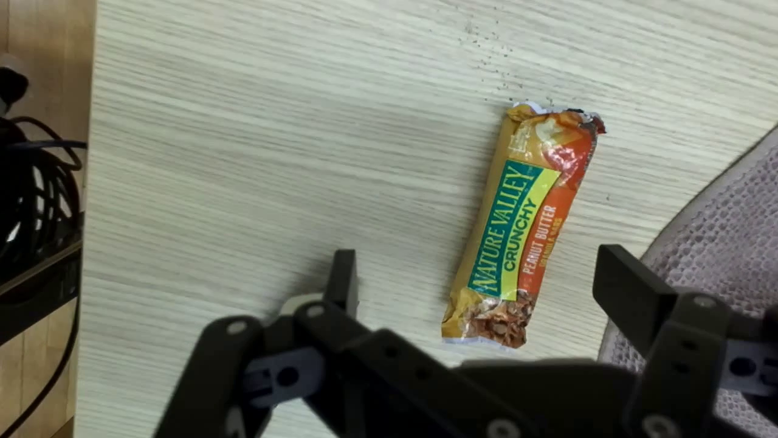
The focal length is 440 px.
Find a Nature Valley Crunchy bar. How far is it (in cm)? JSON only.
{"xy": [547, 142], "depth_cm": 19.8}
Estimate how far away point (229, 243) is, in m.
0.24
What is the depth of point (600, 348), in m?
0.26
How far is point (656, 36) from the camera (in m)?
0.21
